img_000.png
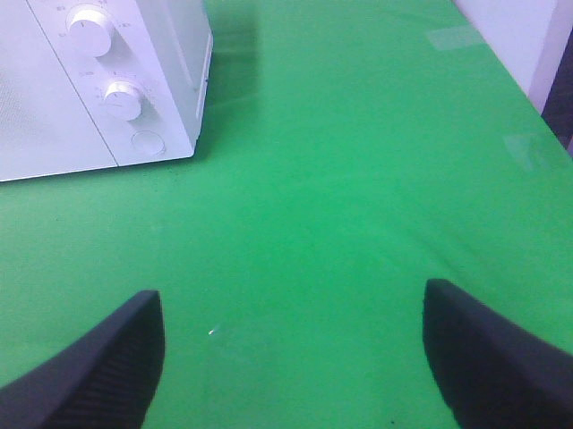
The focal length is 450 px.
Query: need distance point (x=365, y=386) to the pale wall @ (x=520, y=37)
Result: Approximately 0.532 m.
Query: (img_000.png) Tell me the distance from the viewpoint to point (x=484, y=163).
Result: I'd say 0.490 m.
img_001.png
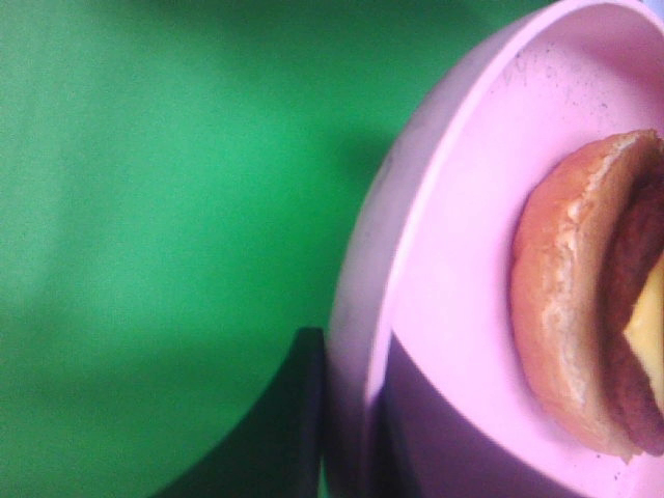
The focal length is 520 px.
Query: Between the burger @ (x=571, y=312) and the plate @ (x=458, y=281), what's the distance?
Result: It comes to 0.033 m.
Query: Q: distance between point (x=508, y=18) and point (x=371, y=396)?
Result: I'd say 0.275 m.
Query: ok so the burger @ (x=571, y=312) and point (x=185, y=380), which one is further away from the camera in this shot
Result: I think point (x=185, y=380).
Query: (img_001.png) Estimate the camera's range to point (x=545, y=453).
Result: Maybe 0.166 m.
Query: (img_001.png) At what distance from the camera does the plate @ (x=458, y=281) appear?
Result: Roughly 0.145 m from the viewpoint.
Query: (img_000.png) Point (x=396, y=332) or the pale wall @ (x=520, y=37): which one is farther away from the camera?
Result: The pale wall @ (x=520, y=37), I'd say.
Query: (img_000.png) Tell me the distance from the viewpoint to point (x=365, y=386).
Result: Around 0.341 m.
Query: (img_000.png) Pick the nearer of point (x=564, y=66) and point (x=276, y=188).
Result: Point (x=276, y=188) is the nearer one.
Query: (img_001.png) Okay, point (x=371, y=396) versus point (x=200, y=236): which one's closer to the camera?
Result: It's point (x=371, y=396).
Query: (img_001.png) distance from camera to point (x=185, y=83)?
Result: That's 0.202 m.
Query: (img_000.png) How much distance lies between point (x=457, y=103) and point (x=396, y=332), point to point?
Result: Close to 0.330 m.
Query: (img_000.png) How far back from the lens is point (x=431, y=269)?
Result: 0.405 m.
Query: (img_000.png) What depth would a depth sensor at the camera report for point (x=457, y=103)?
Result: Close to 0.567 m.
